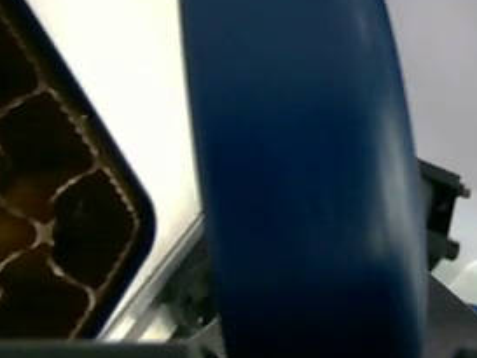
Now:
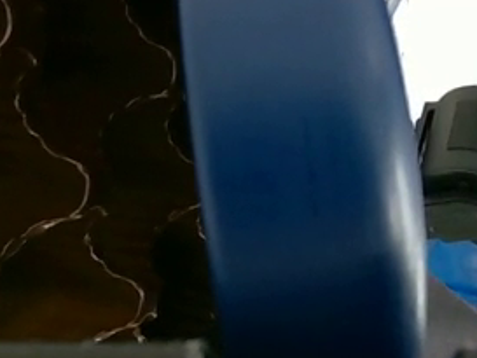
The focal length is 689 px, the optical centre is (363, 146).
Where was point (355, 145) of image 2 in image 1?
moved
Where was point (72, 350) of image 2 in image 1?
on the gripper
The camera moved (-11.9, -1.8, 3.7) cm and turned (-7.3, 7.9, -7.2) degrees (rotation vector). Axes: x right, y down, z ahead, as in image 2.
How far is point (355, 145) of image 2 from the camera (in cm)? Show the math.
In image 1: it moved, so can't triangulate
Depth ≈ 5.6 cm
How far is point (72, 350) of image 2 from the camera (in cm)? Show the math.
In image 1: it moves with the camera, so can't triangulate
Depth ≈ 3.4 cm
